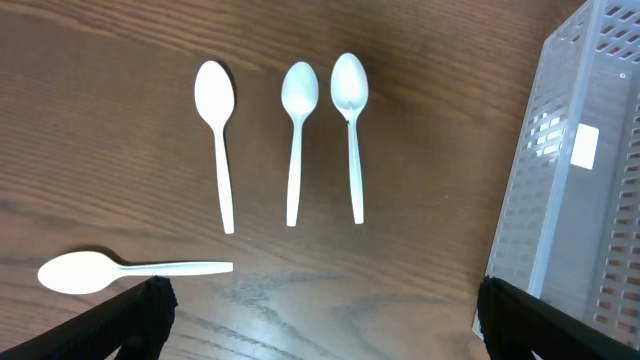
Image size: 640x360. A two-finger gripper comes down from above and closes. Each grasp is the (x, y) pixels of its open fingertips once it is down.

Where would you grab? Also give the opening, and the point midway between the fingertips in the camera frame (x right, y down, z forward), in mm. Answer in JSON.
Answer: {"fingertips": [[186, 101], [245, 99]], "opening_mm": 59, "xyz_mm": [-107, -81, 327]}

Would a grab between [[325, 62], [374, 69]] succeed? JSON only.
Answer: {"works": true}

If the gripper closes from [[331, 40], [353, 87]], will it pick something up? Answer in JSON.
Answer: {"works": false, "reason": "finger_hits_object"}

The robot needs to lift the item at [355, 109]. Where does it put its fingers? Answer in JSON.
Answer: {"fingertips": [[315, 105], [377, 68]]}

